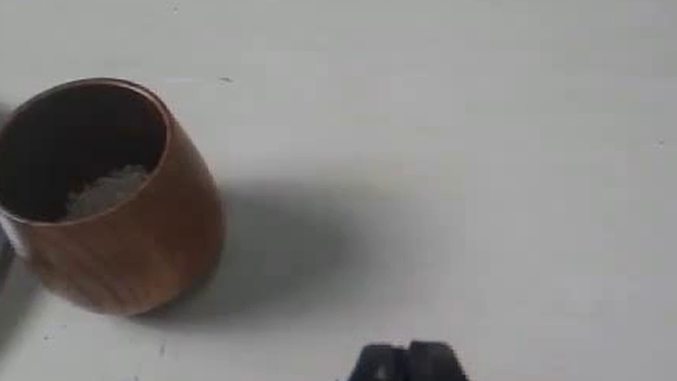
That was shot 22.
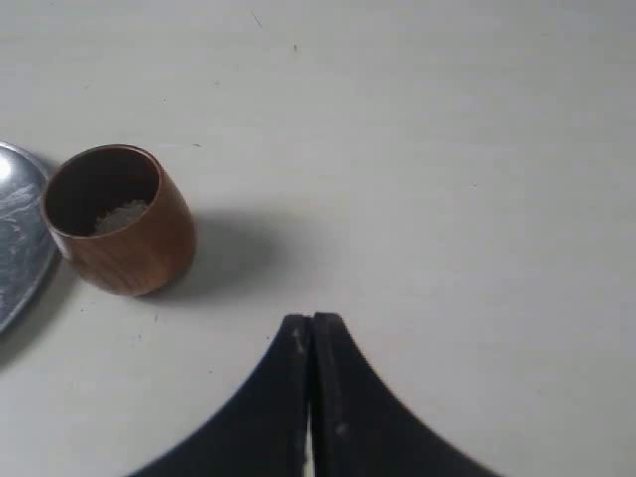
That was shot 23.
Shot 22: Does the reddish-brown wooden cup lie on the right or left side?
left
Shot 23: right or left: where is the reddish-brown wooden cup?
left
